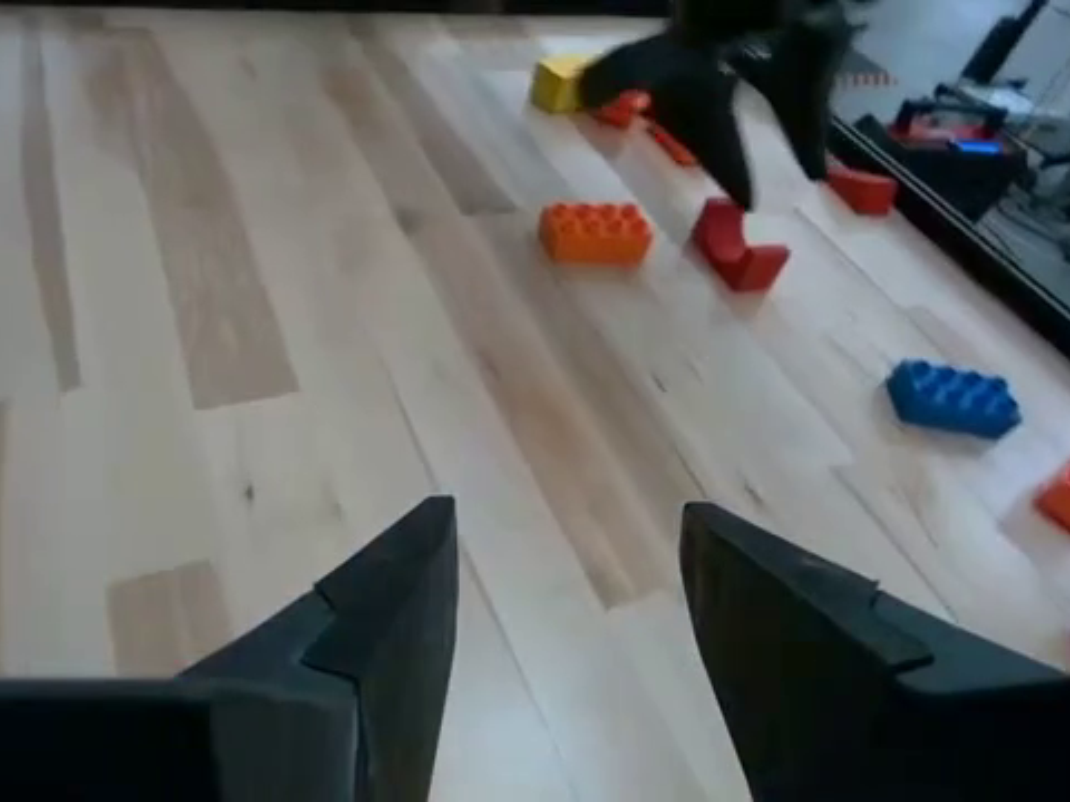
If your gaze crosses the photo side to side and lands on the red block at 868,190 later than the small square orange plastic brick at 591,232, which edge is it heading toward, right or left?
Right
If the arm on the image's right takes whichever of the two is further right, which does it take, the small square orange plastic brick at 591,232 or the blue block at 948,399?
The blue block
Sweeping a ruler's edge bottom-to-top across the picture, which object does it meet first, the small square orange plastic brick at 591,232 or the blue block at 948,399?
The blue block
